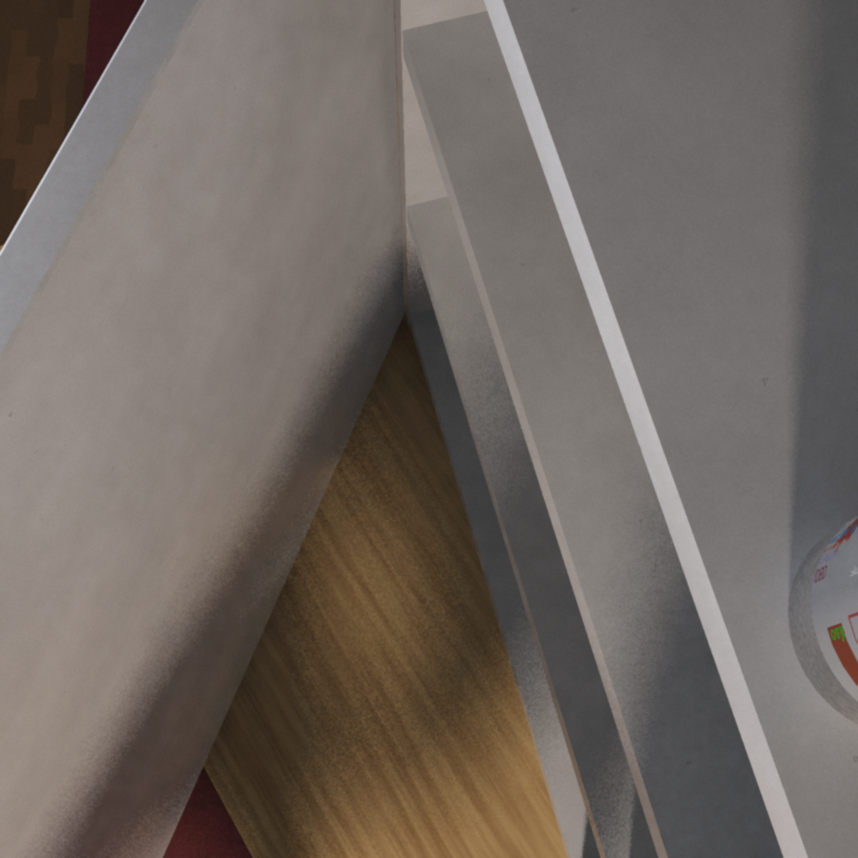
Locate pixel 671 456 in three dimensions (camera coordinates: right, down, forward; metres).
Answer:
(0.054, 0.006, 0.246)

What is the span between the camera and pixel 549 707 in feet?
2.17

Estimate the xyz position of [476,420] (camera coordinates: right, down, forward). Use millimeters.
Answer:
(24, -4, 559)

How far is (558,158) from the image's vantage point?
268 mm

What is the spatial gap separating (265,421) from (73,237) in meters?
0.24

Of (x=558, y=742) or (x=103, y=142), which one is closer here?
(x=103, y=142)

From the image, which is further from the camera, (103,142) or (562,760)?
(562,760)

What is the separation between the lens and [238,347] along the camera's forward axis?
1.378 feet

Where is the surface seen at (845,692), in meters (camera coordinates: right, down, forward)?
(0.083, 0.052, 0.218)

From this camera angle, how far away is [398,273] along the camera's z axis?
2.218 feet

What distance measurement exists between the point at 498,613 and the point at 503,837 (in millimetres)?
132

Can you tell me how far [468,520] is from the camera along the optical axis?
2.329 ft

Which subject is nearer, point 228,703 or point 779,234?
point 779,234

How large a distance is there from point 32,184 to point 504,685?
4.000ft

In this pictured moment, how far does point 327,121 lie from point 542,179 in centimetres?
8.7

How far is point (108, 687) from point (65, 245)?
21.8 centimetres

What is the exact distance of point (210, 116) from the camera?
31.3 cm

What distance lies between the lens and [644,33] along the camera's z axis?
279 millimetres

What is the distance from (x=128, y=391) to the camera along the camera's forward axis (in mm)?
331

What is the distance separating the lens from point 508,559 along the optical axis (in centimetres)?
68.7

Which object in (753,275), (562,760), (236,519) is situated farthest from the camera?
(562,760)

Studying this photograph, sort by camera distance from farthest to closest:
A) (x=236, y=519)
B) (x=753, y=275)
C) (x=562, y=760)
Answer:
(x=562, y=760) → (x=236, y=519) → (x=753, y=275)

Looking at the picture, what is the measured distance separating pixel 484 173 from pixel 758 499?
229 mm
